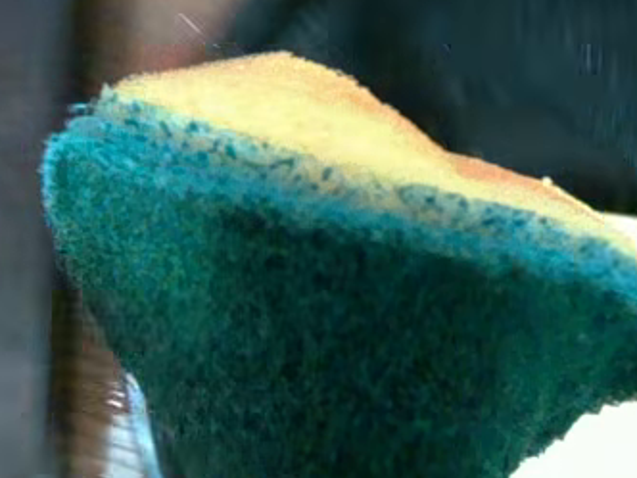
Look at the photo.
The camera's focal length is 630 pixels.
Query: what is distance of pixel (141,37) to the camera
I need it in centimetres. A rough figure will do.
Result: 21 cm
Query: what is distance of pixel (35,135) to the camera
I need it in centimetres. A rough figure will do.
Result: 21 cm
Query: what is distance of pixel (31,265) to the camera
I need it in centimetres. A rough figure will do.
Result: 22 cm
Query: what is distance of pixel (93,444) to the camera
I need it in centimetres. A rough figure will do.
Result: 23 cm
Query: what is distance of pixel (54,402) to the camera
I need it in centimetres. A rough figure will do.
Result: 22 cm
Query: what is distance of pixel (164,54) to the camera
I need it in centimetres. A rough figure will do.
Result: 21 cm
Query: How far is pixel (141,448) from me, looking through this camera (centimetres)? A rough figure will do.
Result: 23 cm
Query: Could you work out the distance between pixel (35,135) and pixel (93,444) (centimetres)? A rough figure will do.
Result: 11 cm
